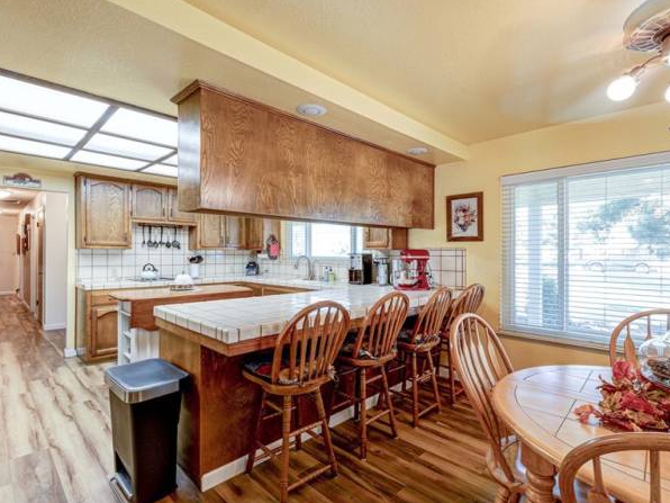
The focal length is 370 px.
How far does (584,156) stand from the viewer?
9.13ft

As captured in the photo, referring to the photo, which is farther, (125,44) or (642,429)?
(125,44)

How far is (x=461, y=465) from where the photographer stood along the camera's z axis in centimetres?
210

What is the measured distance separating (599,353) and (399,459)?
171cm

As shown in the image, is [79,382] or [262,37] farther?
[79,382]

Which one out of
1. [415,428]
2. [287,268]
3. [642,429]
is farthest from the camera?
[287,268]

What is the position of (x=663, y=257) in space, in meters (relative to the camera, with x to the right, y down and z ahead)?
(2.20, 0.04, 2.47)

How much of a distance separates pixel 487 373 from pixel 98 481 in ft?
6.85

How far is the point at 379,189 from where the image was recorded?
10.1ft

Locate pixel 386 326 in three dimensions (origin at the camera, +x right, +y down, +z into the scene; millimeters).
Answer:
(317, 473, 2281)

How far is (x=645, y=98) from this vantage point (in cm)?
242

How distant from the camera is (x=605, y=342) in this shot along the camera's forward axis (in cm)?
267

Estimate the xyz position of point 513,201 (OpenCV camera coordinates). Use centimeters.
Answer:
(153, -42, 318)

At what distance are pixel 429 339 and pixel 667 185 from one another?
188cm

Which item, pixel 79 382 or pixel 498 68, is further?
pixel 79 382

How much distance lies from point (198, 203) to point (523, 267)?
8.65 ft

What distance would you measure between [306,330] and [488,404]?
83cm

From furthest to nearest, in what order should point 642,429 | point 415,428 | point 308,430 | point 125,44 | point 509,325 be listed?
1. point 509,325
2. point 415,428
3. point 308,430
4. point 125,44
5. point 642,429

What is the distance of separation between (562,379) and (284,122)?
6.65 ft

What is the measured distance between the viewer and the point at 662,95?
7.70 ft

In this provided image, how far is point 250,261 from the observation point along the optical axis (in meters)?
5.90

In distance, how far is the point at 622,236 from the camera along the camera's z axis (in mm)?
2638

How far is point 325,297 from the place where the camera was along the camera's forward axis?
2904 millimetres
